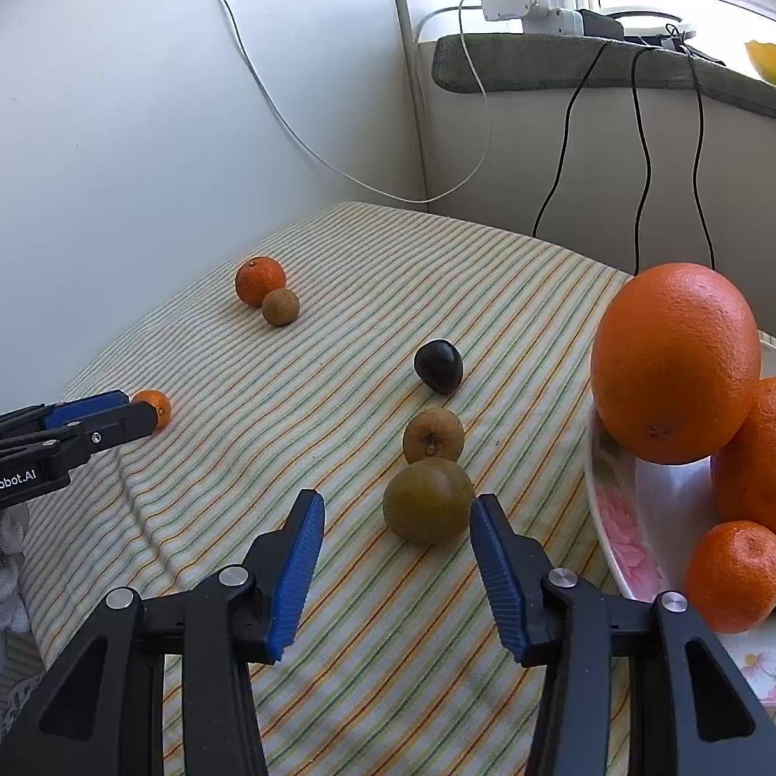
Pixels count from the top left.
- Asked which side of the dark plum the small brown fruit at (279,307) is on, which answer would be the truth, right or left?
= left
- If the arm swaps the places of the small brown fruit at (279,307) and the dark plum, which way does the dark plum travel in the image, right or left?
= left
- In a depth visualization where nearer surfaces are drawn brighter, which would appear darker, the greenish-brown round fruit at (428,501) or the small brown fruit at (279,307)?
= the small brown fruit
